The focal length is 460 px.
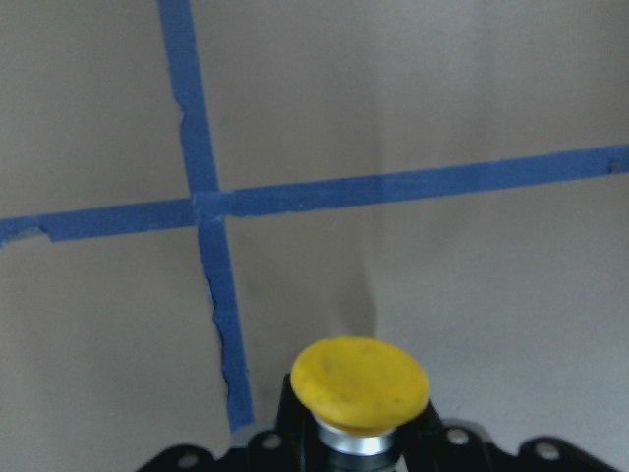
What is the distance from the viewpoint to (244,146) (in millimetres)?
152

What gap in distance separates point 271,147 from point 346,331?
72 mm

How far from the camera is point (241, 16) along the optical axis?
0.142 metres

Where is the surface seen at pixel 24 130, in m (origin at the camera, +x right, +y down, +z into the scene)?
(-0.095, -0.035, 0.147)

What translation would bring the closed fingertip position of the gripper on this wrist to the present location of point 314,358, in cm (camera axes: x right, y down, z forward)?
(-1.2, -2.4, -3.1)

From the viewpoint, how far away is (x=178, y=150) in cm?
15.1

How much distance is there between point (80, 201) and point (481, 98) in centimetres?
13.9

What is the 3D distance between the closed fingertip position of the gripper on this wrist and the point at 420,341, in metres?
0.035

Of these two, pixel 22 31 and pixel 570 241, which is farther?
pixel 570 241

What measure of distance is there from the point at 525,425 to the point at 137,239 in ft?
0.545

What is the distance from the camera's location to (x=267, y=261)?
0.530 ft

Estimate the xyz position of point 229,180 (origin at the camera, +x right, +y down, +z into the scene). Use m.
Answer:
(-0.029, -0.019, 0.154)

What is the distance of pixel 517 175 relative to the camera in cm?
15.8

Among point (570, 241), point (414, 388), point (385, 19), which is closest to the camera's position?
point (414, 388)

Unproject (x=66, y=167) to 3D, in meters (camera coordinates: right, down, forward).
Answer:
(-0.083, -0.023, 0.151)

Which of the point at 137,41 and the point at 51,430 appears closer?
the point at 137,41

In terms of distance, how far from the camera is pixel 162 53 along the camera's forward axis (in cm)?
14.4

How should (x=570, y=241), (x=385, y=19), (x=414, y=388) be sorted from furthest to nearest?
(x=570, y=241)
(x=385, y=19)
(x=414, y=388)

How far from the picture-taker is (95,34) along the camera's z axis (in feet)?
0.464

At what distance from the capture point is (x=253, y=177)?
0.505ft

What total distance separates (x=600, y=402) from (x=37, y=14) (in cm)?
24.6

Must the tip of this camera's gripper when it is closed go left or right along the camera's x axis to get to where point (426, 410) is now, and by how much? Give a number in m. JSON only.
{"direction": "right", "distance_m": 0.019}

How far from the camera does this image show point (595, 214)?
0.163m

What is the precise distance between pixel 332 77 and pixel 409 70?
0.082 feet

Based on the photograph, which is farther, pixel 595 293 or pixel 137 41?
pixel 595 293

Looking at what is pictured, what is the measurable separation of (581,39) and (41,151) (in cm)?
18.1

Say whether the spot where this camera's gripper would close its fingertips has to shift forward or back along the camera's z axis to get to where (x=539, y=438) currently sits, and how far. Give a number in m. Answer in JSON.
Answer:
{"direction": "back", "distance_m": 0.049}
